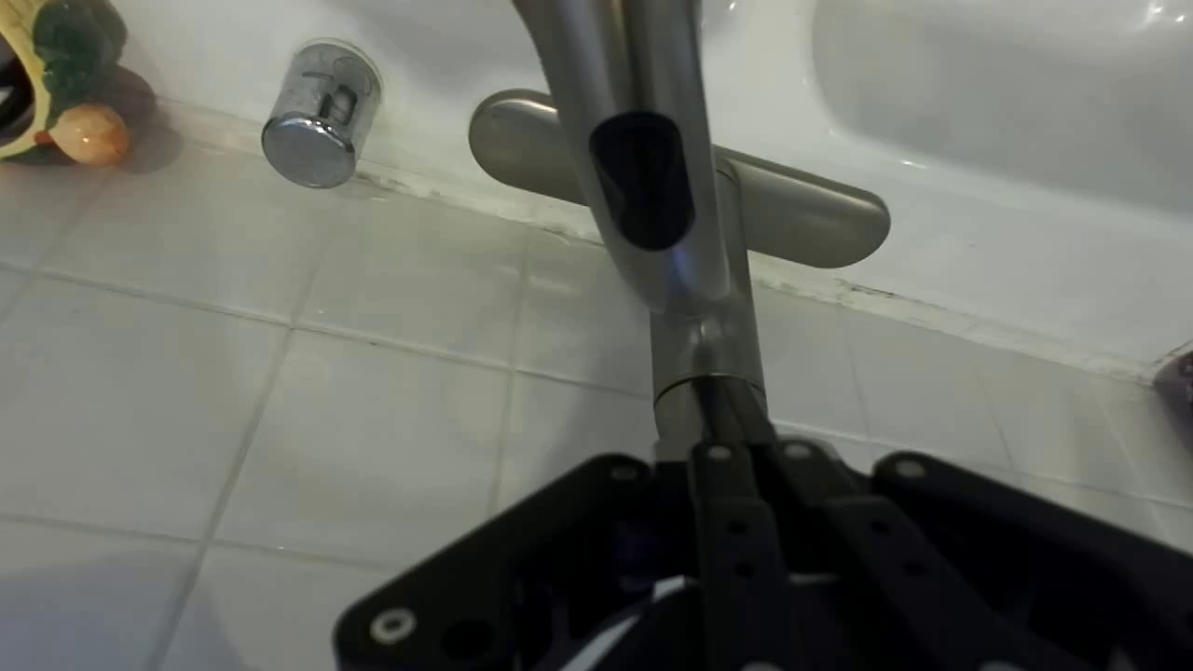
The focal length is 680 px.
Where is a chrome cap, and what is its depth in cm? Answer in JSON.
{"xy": [322, 113], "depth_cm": 30.4}
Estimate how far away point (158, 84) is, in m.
0.355
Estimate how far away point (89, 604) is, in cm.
24.5
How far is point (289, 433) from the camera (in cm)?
30.2
